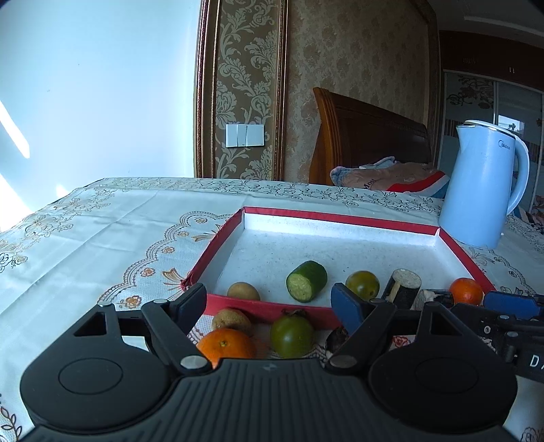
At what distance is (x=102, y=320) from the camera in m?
0.077

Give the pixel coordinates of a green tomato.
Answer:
(291, 335)

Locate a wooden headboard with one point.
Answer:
(367, 136)

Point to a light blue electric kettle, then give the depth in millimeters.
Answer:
(483, 184), 336 millimeters

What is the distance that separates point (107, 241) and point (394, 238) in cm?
42.9

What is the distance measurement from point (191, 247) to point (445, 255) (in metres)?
0.366

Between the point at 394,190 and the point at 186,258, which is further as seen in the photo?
the point at 394,190

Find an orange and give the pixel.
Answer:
[466,291]

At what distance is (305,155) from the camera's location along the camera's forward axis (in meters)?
1.271

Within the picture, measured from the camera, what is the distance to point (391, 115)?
162.0 cm

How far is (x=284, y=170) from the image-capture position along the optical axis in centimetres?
122.2

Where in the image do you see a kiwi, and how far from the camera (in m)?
(243, 291), 0.214 m

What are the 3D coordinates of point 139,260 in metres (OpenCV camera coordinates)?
(-0.162, 0.042, 0.288)

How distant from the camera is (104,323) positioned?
3.04 inches

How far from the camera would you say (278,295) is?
25.0 centimetres

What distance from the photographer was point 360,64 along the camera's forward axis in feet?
4.350

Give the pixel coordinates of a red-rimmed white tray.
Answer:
[340,218]

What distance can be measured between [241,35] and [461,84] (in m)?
3.417

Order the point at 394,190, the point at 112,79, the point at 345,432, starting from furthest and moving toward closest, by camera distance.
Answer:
1. the point at 394,190
2. the point at 112,79
3. the point at 345,432

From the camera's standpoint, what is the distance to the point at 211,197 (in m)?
0.513

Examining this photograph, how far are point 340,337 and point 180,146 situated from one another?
0.853 m

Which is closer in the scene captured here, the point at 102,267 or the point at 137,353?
the point at 137,353

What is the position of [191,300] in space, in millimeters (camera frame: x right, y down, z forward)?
(-39, 37, 121)
